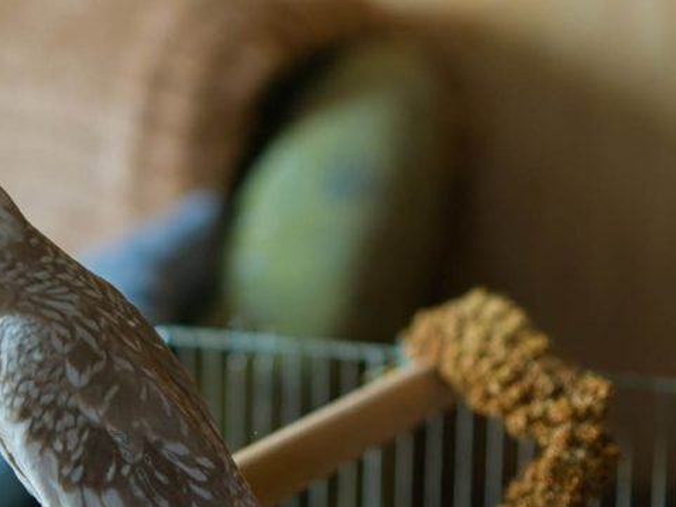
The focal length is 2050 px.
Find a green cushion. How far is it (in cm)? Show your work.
Pixel: (343, 205)
Opposite edges: (290, 332), (408, 47)
Apparent size = sqrt((408 - 290)**2 + (332 - 47)**2) = 308 px
True size ~ 32.0 cm
Depth = focal length * true size / apparent size = 2050 * 32.0 / 308 = 213.0 cm
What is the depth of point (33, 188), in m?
2.43
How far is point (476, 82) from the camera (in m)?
2.32
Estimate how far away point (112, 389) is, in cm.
129.9
